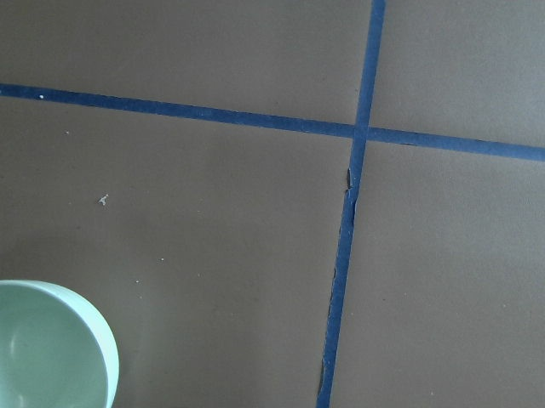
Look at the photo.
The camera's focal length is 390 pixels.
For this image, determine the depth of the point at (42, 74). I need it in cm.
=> ~30.8cm
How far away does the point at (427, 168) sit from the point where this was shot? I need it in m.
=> ~0.296m
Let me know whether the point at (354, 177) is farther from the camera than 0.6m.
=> no
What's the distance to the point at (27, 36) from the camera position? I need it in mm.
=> ~307mm
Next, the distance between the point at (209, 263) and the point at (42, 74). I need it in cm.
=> ~19.8cm
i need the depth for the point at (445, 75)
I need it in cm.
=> ~29.3cm
